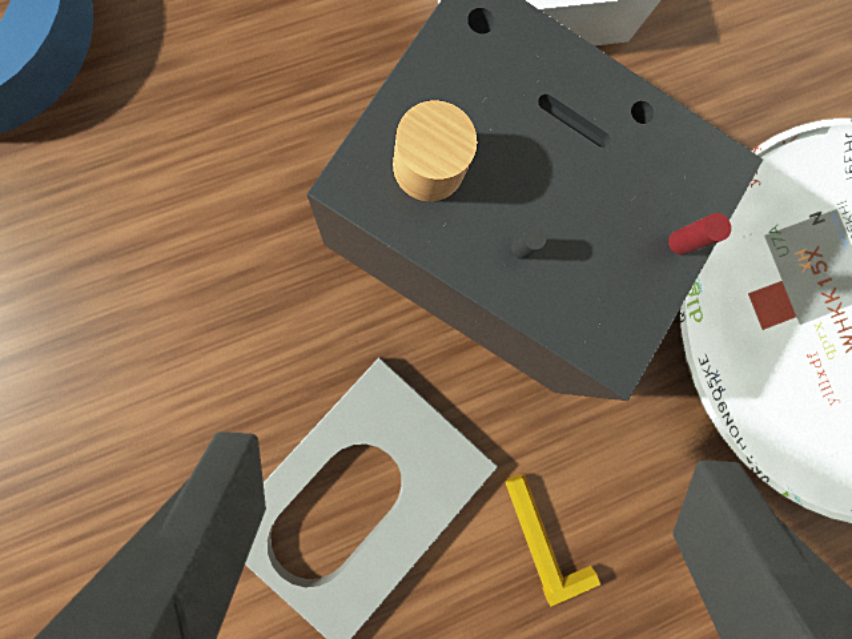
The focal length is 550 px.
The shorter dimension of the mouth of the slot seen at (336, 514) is 0.033 m.
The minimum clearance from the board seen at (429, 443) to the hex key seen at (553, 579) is 0.008 m.
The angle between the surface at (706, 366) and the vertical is 64 degrees.
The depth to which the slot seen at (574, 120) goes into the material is 0.004 m.
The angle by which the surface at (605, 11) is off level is 90 degrees.
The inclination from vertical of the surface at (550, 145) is 90 degrees.
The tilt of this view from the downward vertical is 8 degrees.
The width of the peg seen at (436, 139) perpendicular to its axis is 0.023 m.
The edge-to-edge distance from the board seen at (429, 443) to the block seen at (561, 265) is 0.028 m.
